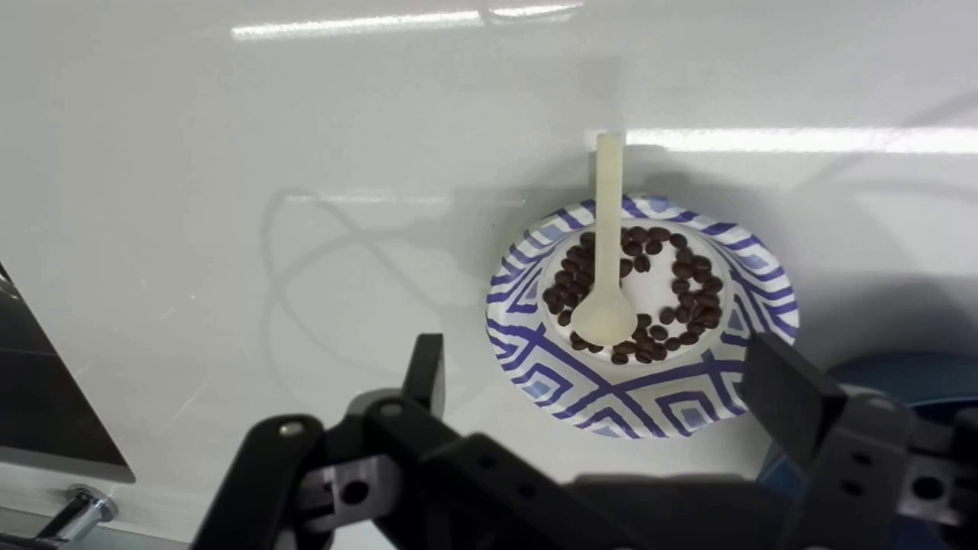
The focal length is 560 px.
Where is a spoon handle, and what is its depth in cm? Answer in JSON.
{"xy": [609, 147], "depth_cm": 23.8}
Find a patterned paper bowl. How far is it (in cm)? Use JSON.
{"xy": [633, 399], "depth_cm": 32.3}
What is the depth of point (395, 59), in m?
0.266
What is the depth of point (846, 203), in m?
0.257
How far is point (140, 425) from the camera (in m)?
0.490
